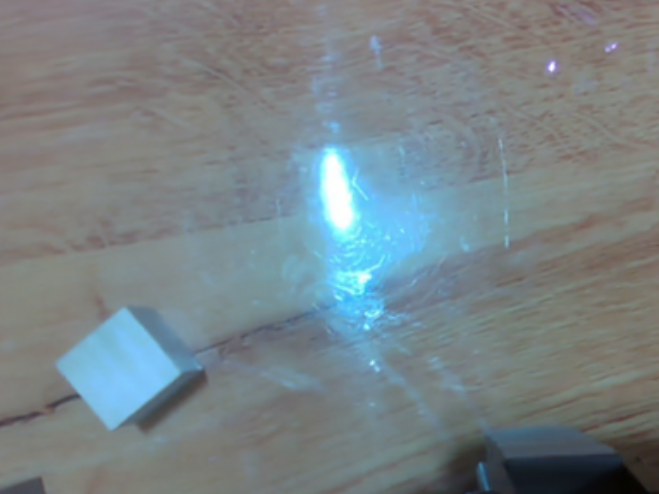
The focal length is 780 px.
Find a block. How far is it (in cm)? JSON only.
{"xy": [129, 367], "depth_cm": 25.9}
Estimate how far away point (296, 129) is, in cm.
29.3
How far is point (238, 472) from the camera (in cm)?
28.9
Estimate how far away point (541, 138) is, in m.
0.296
